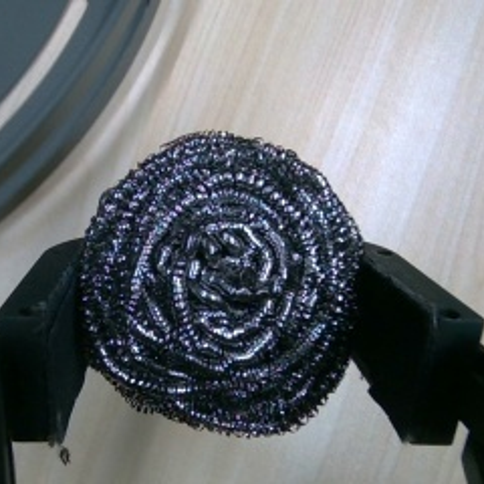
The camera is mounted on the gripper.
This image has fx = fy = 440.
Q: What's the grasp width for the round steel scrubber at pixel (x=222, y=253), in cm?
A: Approximately 5.3 cm.
